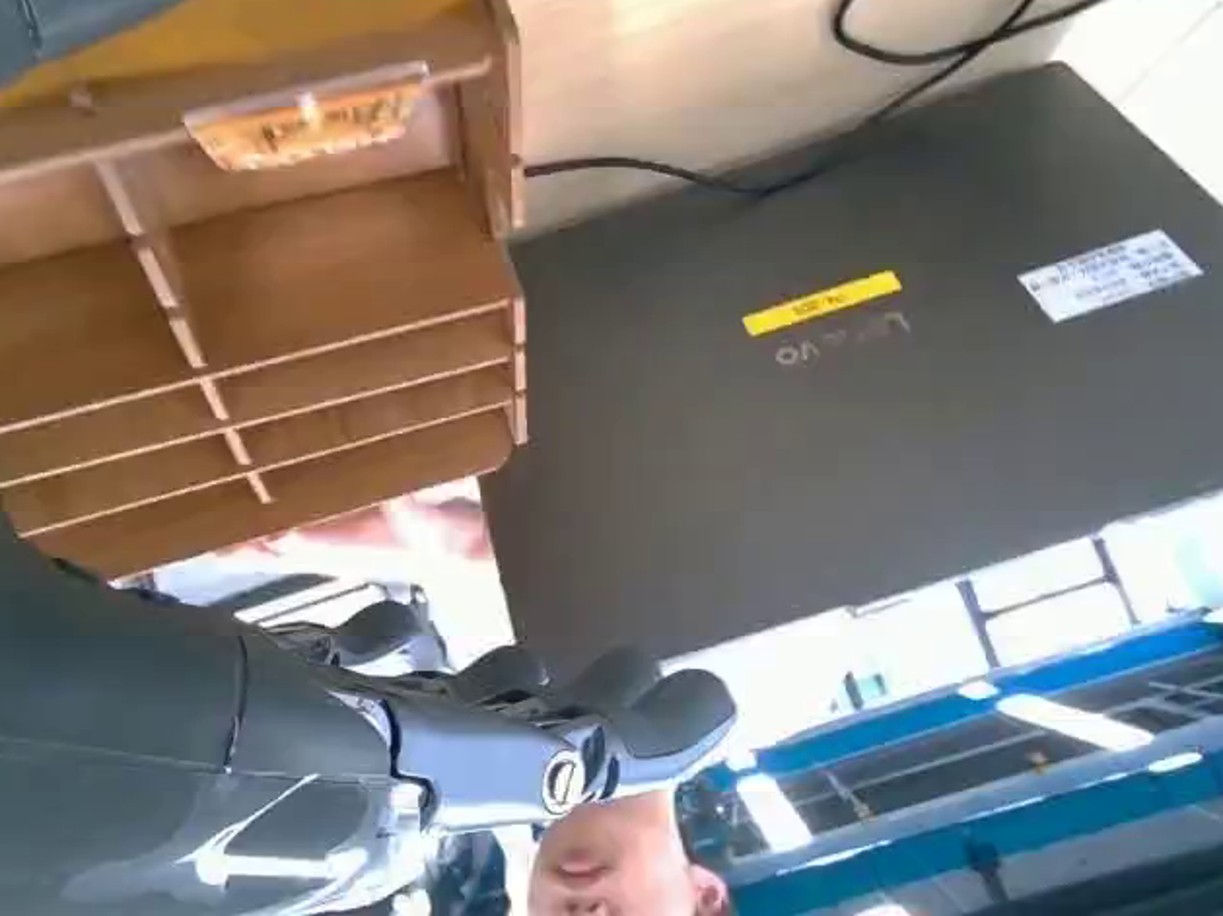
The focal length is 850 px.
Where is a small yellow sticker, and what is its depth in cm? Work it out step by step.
Location: (821, 304)
Edge pixels: (747, 327), (897, 279)
Size in pixels = √((897 − 747)² + (327 − 279)²) = 157 px
True size ≈ 7.7 cm
Distance from the camera = focal length × true size / size in pixels = 850 × 7.7 / 157 = 41.7 cm
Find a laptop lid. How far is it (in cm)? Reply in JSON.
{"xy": [932, 354], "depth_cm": 38.8}
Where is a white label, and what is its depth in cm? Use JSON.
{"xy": [1117, 275], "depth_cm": 38.5}
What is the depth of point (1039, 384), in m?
0.368
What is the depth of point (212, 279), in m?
0.269
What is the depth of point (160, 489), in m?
0.304
